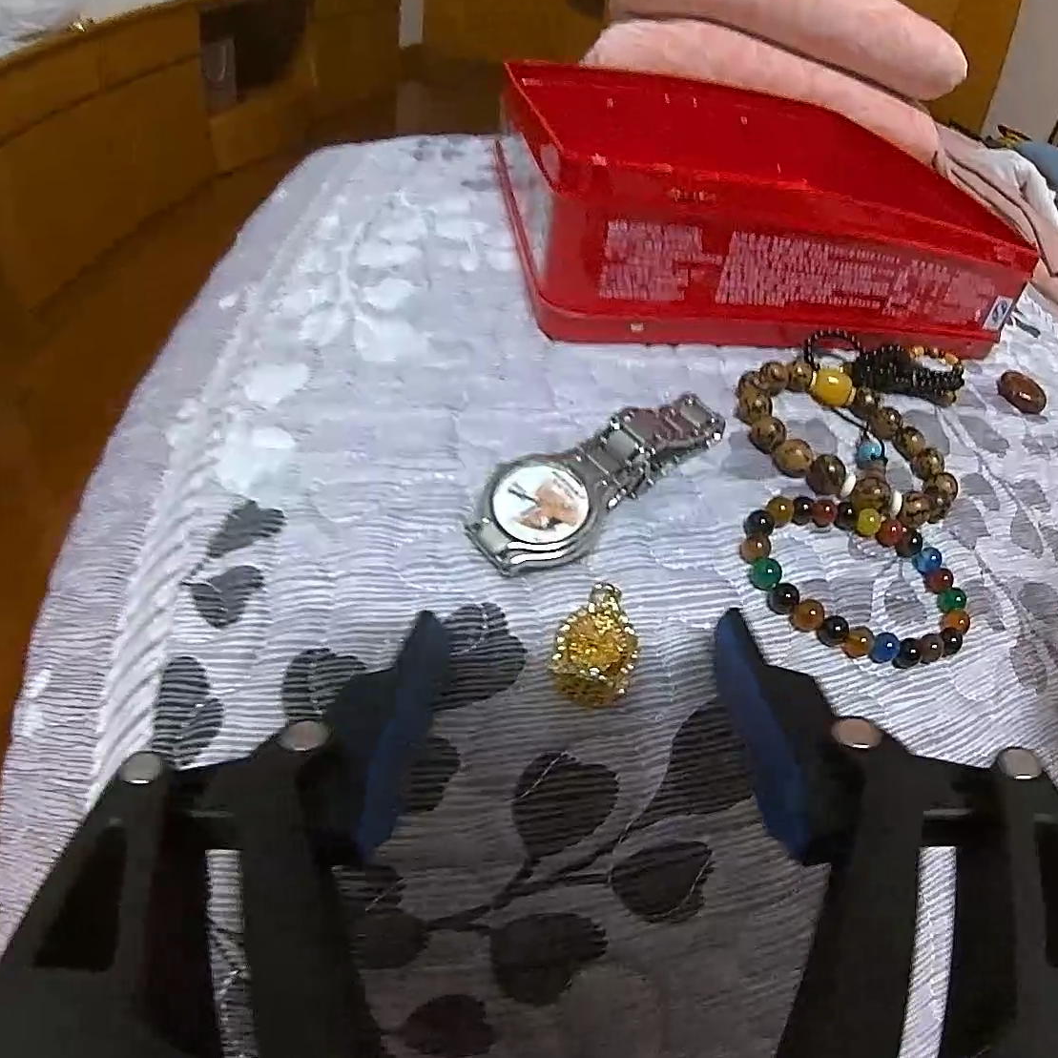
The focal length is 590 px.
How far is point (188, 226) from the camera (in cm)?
121.4
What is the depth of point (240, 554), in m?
0.130
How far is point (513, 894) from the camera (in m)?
0.089
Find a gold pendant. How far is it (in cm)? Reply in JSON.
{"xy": [594, 647], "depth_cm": 12.5}
